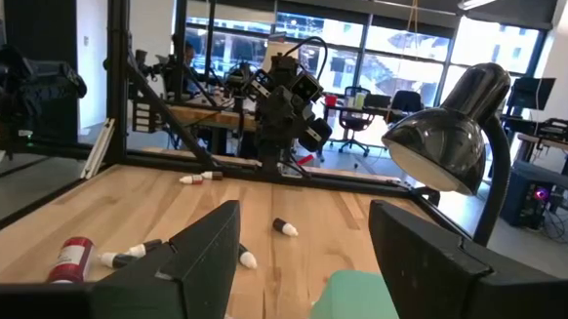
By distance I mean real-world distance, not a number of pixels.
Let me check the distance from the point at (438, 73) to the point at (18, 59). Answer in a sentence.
The distance is about 507.6 centimeters.
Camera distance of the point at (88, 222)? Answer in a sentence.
Its depth is about 47.5 centimeters.
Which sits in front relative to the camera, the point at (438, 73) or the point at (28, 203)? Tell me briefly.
the point at (28, 203)
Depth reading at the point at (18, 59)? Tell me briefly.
Somewhere near 67.9 centimeters.
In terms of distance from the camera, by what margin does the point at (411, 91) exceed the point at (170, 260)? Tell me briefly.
About 444.5 centimeters further away.
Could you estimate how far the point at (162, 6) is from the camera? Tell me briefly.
Somewhere near 387.8 centimeters.
